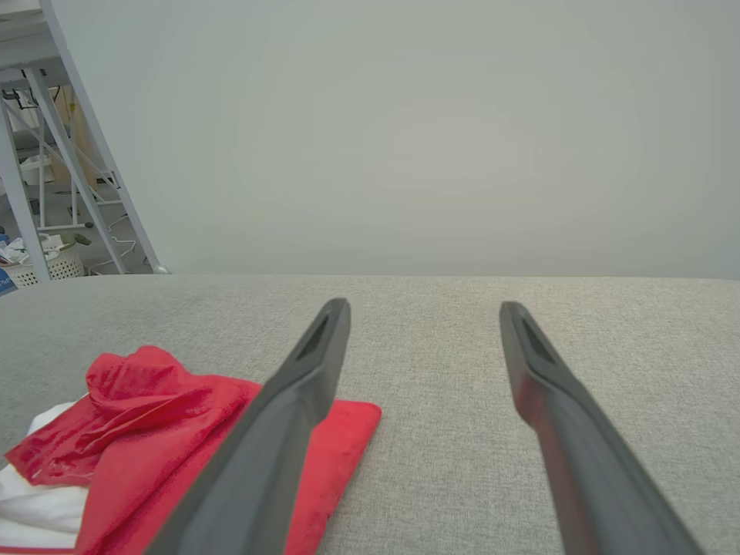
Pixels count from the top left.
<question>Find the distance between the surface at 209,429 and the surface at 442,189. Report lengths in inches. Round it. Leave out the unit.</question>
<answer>19</answer>
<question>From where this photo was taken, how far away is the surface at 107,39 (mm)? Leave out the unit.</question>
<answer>655</answer>
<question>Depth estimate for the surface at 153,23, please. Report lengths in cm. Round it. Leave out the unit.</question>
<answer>61</answer>
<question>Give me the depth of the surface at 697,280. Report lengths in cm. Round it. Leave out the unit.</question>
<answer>38</answer>
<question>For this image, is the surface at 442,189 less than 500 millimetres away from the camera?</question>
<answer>Nope</answer>
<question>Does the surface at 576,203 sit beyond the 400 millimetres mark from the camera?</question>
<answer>Yep</answer>
